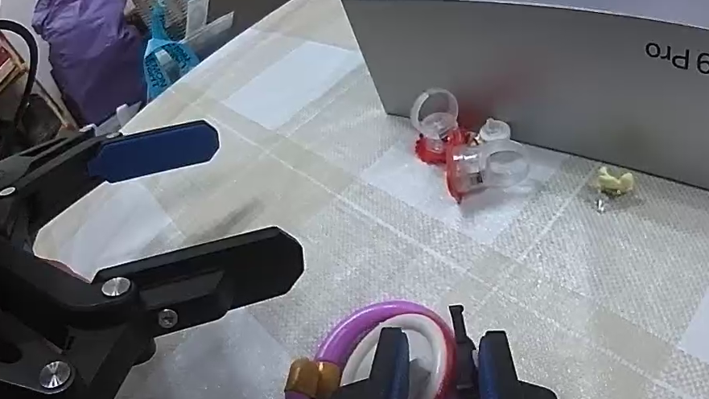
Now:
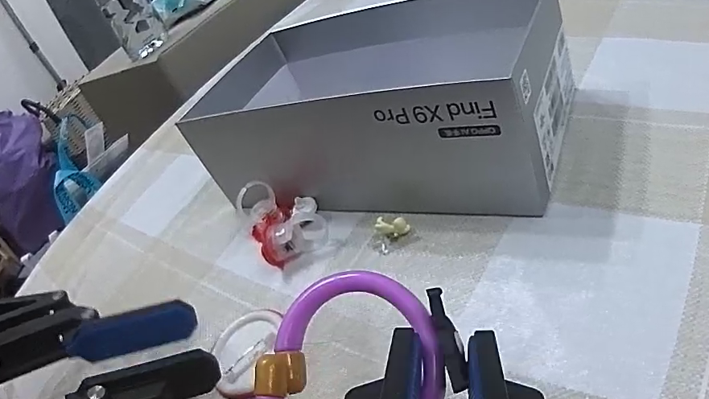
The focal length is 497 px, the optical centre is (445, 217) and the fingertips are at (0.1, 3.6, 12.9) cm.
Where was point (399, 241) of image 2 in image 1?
[618, 200]
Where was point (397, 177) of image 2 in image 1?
[632, 125]
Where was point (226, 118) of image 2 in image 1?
[407, 4]
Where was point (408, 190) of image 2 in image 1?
[639, 143]
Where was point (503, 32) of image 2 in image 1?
out of view
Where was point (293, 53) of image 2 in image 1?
out of view
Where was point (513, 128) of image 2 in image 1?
out of view
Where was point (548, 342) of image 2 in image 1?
out of view
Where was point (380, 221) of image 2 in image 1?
[604, 172]
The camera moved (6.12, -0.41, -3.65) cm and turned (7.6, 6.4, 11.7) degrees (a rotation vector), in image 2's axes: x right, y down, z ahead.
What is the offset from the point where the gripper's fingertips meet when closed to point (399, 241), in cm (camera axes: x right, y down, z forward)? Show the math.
In image 1: (618, 200)
Lens distortion: small
Without the rotation = (618, 200) rotated by (-7.6, -6.4, -11.7) degrees = (558, 237)
Shift in x = 558 - 399 = 159 px
Pixels from centre = 558 - 445 = 113 px
Depth = (focal length * move right - pixels from centre * move ahead) / shift = (497 * 6.12 - 113 * (-3.65)) / 159 = (3041.64 - (-412.45)) / 159 = 3454.09 / 159 = 21.7 cm
Right of the camera = (x - centre x) * depth / focal length = (399 - 445) * 21.7 / 497 = -2.0 cm
Down from the camera = (y - centre y) * depth / focal length = (241 - 217) * 21.7 / 497 = 1.0 cm
From the fingertips = (right, down, depth) - fingertips = (-2.0, 1.0, 21.7) - (0.1, 3.6, 12.9) = (-2.1, -2.6, 8.8) cm
Between the fingers? no
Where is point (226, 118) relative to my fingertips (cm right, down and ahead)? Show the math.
In image 1: (407, 4)
Lens distortion: too large to triangulate
Estimated depth: about 21.3 cm
Right of the camera: about -10.2 cm
Down from the camera: about -4.6 cm
From the fingertips = (right, down, depth) - fingertips = (-10.2, -4.6, 21.3) - (0.1, 3.6, 12.9) = (-10.3, -8.2, 8.4) cm
Between the fingers? no
